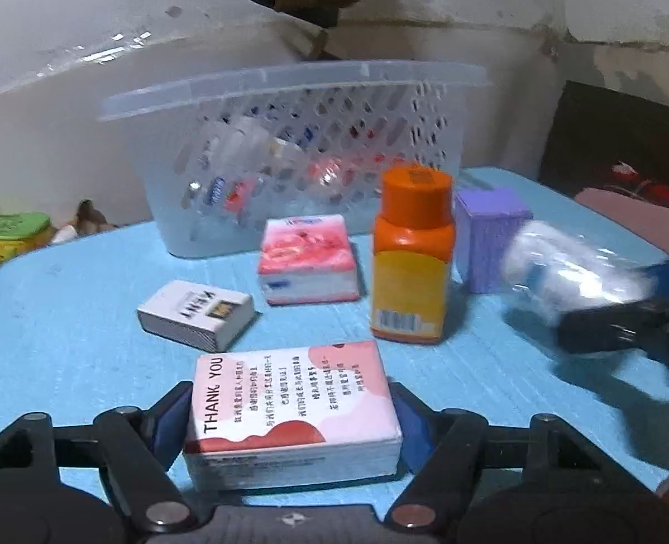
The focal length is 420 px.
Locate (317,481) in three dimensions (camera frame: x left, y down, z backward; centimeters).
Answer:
(0.4, 6.8, -12.3)

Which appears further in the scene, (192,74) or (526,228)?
(192,74)

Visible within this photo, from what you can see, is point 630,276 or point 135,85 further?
point 135,85

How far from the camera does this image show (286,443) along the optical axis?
4.49 inches

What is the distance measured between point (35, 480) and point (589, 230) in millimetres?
400

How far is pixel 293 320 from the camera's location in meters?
0.223

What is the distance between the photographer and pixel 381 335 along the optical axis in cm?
20.5

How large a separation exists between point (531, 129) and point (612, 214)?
1.758 ft

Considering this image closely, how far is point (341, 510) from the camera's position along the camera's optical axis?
2.39 inches

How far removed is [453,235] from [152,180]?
0.195 m

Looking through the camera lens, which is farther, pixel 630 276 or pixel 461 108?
pixel 461 108

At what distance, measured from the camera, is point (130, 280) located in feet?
0.886

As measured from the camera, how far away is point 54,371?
186 millimetres

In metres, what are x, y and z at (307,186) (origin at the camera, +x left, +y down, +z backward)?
(0.018, -0.058, -0.281)

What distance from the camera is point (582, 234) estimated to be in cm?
31.7

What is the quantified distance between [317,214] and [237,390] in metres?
0.185

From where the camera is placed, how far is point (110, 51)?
2.540 feet

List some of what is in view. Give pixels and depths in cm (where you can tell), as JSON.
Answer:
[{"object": "pink tissue pack", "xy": [310, 259], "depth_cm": 22.4}, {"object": "orange-capped bottle", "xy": [410, 257], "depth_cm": 17.6}, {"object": "purple box", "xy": [488, 237], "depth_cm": 21.5}, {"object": "blue table", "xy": [67, 346], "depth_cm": 20.5}, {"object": "clear plastic basket", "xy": [290, 151]}, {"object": "white KENT pack", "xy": [195, 315], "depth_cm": 20.3}]
